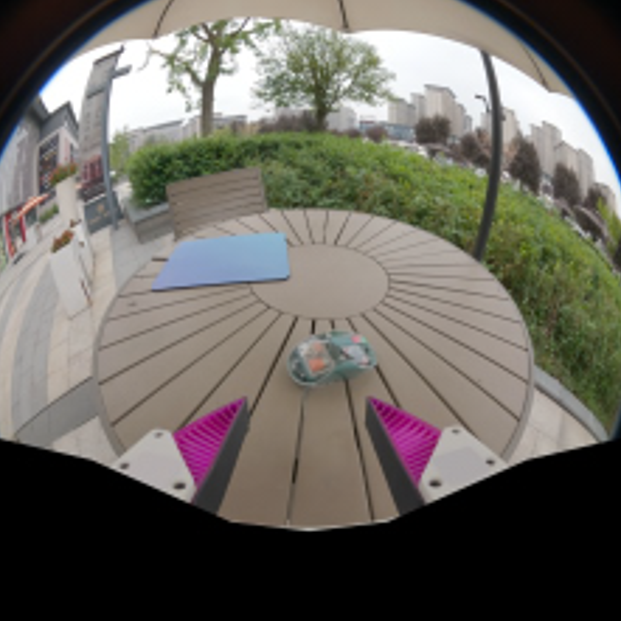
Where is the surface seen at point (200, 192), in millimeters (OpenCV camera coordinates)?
(-514, -553, 976)

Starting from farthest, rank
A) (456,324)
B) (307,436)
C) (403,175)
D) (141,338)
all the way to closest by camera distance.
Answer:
(403,175)
(456,324)
(141,338)
(307,436)

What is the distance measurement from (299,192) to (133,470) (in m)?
2.674

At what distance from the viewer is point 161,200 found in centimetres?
260.7

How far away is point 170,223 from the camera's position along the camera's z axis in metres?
2.590

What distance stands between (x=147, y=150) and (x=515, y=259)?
4.066 metres

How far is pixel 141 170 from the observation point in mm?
2205

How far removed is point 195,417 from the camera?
0.210 m

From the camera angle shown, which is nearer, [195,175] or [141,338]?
[141,338]

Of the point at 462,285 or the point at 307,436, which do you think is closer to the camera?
the point at 307,436

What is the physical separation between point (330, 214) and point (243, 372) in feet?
1.885

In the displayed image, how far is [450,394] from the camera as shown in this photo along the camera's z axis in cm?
23.1

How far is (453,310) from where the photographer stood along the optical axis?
348 millimetres

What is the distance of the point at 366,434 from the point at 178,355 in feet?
0.769

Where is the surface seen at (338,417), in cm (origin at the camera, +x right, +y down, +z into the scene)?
(2.7, 10.2, 22.0)

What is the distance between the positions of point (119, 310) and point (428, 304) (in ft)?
1.715

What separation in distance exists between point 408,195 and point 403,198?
0.064 metres

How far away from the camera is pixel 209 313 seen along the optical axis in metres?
0.335

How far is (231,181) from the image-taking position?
1.041m

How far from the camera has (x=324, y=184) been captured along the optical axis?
2422 millimetres

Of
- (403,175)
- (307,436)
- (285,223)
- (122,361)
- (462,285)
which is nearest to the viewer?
(307,436)

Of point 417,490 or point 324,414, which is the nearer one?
point 417,490

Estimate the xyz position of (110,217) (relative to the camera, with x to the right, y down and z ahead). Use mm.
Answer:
(-3680, -1700, 3108)
